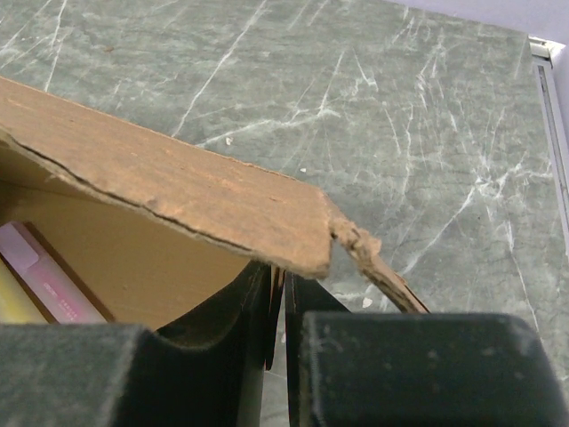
(1) Less than 30 centimetres from the camera: is that where the point at 539,184 is?
Solution: no
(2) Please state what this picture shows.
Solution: The picture shows a close view of dark gripper fingers at the edge of an open cardboard box, above a grey-green surface with white veins.
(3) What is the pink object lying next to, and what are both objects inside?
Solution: The pink object lies next to a yellow object inside a cardboard box.
(4) What depth would a depth sensor at the camera report for the point at 4,154? Give it in centimetres.
Solution: roughly 27.2 centimetres
(5) Depth to the pink marker located at 44,277, please. Give it in centimetres.
Solution: roughly 28.8 centimetres
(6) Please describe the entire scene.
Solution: A brown cardboard box with a worn edge extends from the left side of the view, and a pink object and a yellow object are partly visible within it. Two dark gripper fingers appear in the foreground at the bottom. The surface behind has a grey-green marbled pattern with white veins, with pale lavender areas along the top and right.
